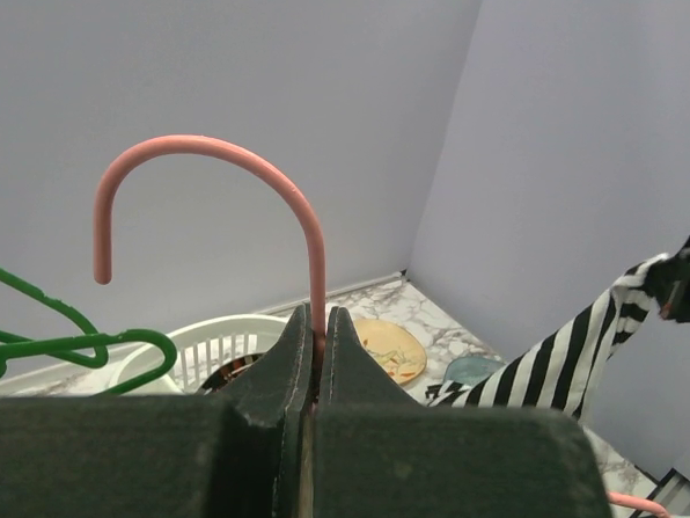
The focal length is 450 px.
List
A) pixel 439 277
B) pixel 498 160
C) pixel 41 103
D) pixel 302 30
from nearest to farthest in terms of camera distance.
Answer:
pixel 41 103 < pixel 302 30 < pixel 498 160 < pixel 439 277

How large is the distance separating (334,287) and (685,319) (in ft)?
2.593

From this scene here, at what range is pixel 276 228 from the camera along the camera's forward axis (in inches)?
37.94

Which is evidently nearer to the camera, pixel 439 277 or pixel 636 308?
pixel 636 308

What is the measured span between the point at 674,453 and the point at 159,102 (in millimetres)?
1094

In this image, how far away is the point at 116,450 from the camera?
3.1cm

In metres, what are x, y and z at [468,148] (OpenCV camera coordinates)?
(0.291, -0.260, 1.071)

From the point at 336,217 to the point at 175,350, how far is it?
659 millimetres

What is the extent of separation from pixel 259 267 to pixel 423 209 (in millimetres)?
477

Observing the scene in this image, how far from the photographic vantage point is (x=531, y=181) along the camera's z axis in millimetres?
957

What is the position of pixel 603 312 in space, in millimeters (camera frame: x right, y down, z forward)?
(318, 66, 554)

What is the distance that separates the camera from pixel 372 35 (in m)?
0.855

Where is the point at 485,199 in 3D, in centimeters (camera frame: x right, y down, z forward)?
(32.9, -13.8, 106.0)

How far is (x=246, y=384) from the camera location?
0.276ft

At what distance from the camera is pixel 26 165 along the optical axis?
25.25 inches

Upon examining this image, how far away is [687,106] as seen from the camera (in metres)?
0.718

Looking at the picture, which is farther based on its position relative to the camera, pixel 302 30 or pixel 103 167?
pixel 302 30

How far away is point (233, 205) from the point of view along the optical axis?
87.4 cm

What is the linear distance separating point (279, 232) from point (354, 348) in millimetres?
883

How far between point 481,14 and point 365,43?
304 millimetres

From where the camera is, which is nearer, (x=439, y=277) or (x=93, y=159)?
(x=93, y=159)

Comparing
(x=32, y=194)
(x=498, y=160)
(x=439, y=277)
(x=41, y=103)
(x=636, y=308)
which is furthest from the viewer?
(x=439, y=277)

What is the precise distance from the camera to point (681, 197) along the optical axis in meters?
0.750
